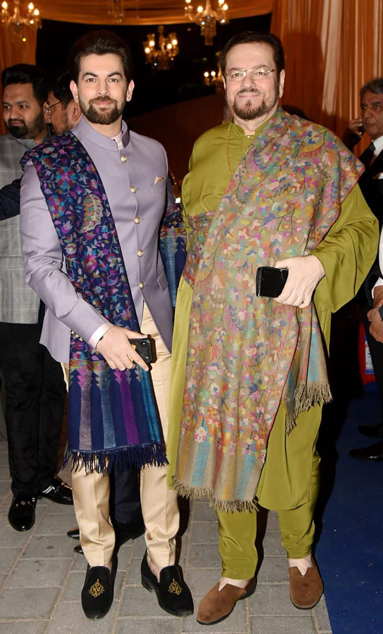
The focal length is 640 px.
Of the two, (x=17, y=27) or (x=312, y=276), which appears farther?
(x=17, y=27)

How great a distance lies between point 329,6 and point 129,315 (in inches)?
134

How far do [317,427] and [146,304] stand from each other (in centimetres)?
67

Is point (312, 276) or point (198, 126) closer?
point (312, 276)

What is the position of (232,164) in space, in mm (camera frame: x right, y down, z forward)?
(126, -464, 1950)

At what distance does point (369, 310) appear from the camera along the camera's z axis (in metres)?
2.66

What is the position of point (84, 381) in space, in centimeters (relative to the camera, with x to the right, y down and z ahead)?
(-32, 19, 192)

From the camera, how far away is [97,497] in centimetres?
206

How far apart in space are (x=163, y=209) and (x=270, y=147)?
406 mm

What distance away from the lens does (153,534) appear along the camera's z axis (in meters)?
2.14

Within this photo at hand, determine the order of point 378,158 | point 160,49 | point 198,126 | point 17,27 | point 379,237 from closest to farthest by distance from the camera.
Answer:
point 379,237
point 378,158
point 17,27
point 160,49
point 198,126

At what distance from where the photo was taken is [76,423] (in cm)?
196

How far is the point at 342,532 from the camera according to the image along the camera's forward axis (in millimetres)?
2590

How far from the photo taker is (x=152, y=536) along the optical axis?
2.14 metres

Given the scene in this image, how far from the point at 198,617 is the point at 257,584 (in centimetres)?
29

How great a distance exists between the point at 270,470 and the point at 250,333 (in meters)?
0.45

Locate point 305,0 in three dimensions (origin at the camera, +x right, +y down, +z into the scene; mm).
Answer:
(810, -2256, 4578)

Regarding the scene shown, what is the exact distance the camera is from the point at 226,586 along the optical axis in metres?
2.11

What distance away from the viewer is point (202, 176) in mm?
1993

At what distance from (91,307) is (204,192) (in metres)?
0.51

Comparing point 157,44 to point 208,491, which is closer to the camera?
point 208,491

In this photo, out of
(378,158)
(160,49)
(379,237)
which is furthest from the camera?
(160,49)

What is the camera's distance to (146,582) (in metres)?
2.22
